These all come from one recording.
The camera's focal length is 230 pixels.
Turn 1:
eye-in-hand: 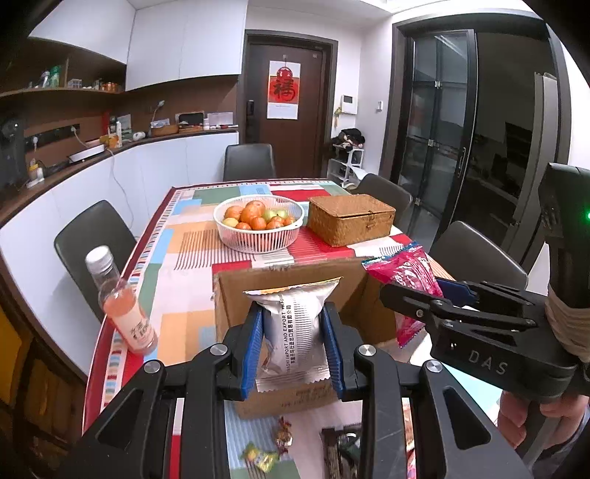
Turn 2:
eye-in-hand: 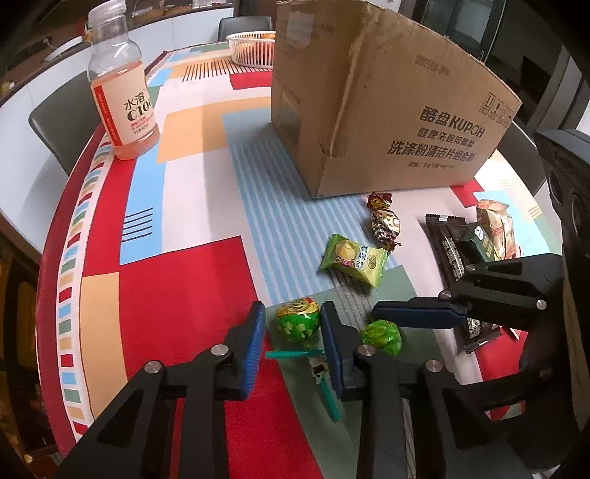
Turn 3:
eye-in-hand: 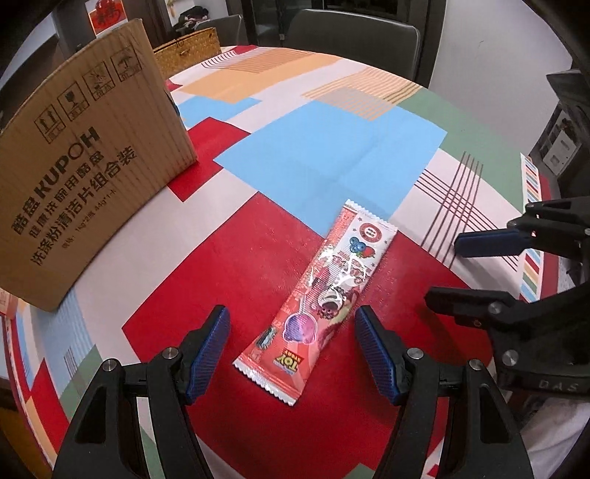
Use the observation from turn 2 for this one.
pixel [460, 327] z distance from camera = 0.139 meters
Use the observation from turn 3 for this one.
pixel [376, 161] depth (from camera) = 0.178 meters
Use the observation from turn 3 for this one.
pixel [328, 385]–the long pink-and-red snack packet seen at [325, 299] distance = 0.050 meters
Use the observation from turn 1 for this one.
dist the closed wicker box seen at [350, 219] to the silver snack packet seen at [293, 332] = 0.528 meters
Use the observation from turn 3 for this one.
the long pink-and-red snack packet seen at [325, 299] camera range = 0.119 meters
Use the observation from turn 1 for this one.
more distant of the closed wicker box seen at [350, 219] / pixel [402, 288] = the closed wicker box seen at [350, 219]
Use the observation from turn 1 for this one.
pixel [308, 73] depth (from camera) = 1.885 meters
